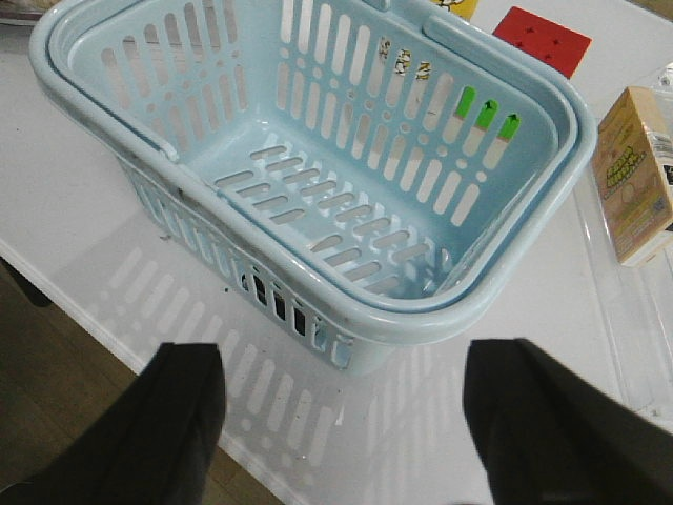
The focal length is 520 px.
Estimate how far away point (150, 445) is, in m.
0.079
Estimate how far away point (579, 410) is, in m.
0.082
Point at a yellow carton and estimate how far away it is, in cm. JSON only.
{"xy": [631, 174], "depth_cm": 48.4}
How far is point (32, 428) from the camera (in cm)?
107.9
